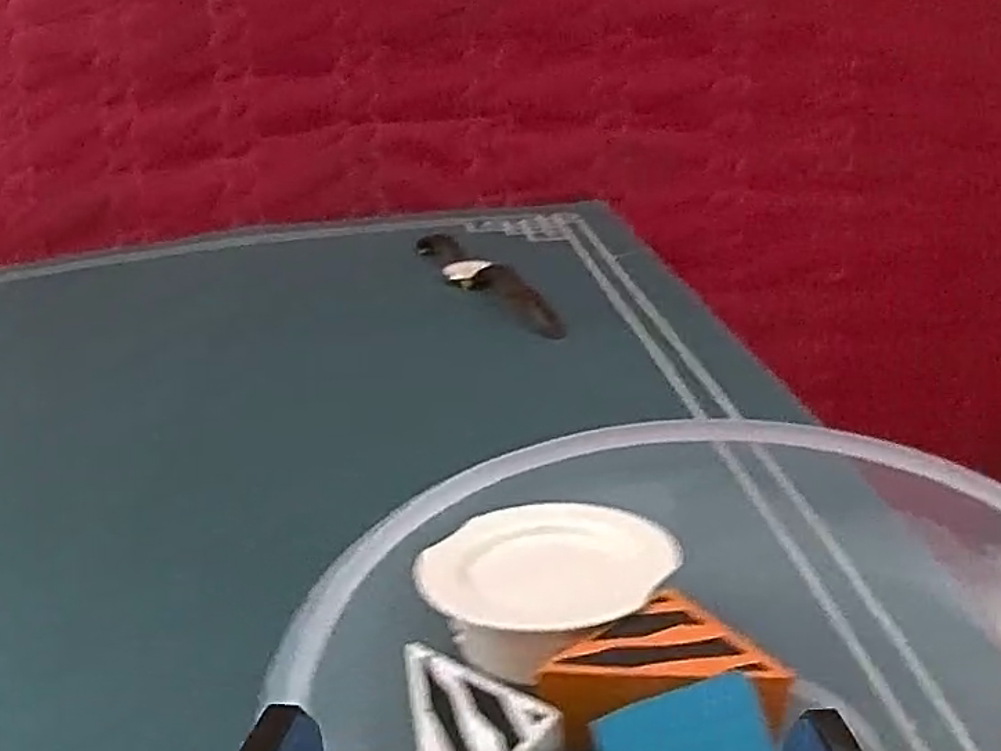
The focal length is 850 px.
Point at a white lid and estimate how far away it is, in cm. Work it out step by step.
Pixel: (563, 564)
Opposite edges: (414, 567), (678, 567)
Span in pixels = 678 - 414 = 264 px
Physical span ~ 6.8 cm
Depth = focal length * physical span / span in pixels = 850 * 6.8 / 264 = 21.9 cm
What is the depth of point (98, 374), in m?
0.41
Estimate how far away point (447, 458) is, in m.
0.33
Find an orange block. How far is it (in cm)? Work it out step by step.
Pixel: (671, 641)
Opposite edges: (537, 676), (768, 655)
Span in pixels = sqrt((768 - 537)**2 + (676 - 655)**2) = 232 px
Physical span ~ 5.3 cm
Depth = focal length * physical span / span in pixels = 850 * 5.3 / 232 = 19.4 cm
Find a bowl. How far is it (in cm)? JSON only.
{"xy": [962, 628], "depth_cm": 23.6}
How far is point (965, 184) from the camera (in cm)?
70.1
